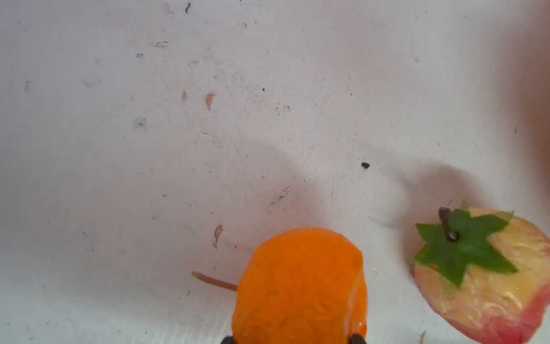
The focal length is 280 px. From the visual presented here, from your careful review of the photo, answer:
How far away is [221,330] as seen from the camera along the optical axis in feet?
0.440

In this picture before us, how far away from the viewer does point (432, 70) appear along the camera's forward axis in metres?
0.156

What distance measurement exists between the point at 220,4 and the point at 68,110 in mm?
89

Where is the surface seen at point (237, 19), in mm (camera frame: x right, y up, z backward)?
(-19, 73, -151)

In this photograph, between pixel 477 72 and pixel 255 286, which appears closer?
pixel 255 286

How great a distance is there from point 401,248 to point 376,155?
0.049m

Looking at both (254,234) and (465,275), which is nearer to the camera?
(465,275)

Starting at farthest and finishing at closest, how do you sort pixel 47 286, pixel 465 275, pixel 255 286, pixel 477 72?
1. pixel 477 72
2. pixel 47 286
3. pixel 465 275
4. pixel 255 286

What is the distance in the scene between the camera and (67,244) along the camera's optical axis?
133 mm

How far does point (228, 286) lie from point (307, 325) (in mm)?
70

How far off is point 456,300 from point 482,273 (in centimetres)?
1.5

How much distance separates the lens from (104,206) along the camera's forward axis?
0.136 metres

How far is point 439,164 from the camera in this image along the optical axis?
0.150 m

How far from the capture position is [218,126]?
0.473 feet

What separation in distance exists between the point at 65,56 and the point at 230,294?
134 mm

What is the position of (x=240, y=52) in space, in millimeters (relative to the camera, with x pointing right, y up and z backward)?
(-17, 56, -149)

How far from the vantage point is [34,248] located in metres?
0.132

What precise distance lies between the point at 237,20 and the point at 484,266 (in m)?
0.155

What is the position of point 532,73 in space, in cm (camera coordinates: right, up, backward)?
(15.0, 5.3, -16.1)

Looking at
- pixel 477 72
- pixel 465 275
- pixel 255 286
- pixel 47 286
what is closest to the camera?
pixel 255 286

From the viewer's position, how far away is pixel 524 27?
164 millimetres

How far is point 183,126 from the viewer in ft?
0.469
